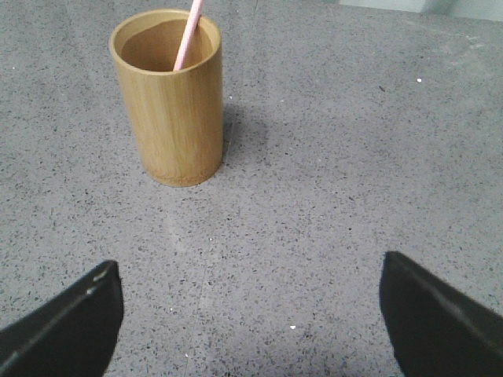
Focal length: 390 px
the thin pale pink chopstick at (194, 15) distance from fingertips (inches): 9.6
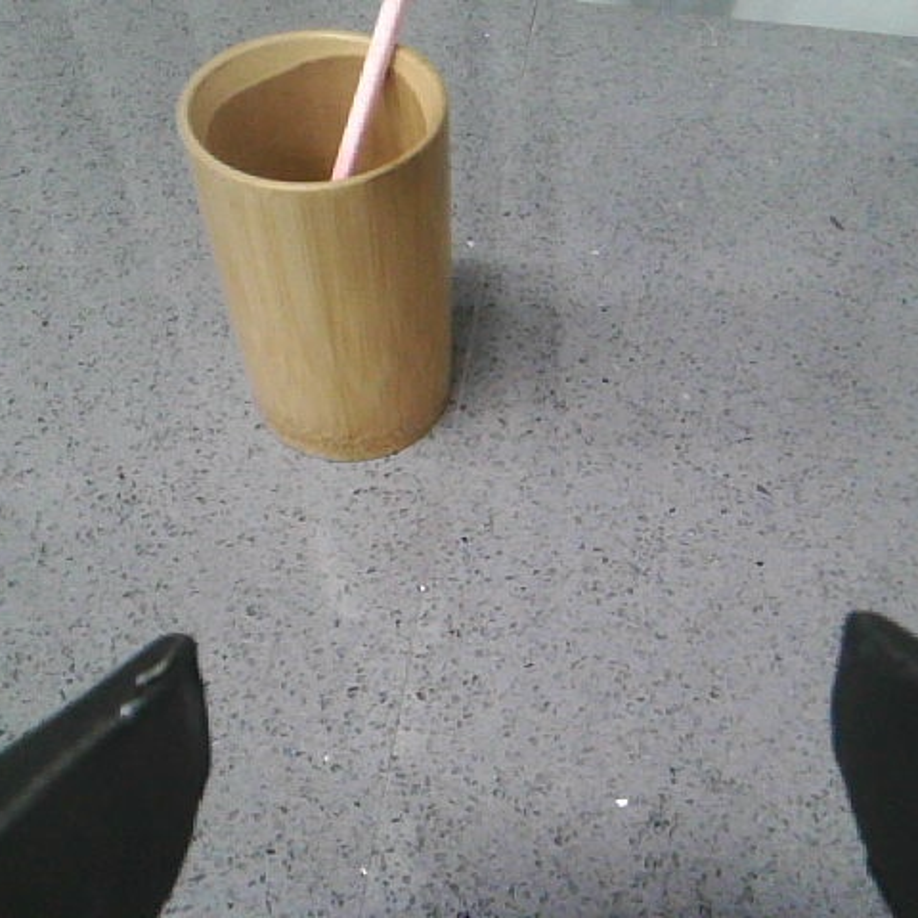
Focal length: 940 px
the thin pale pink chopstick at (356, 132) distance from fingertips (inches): 9.4
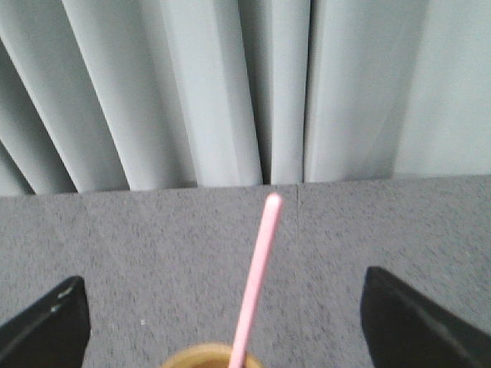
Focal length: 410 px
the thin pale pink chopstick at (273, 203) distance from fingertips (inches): 3.3
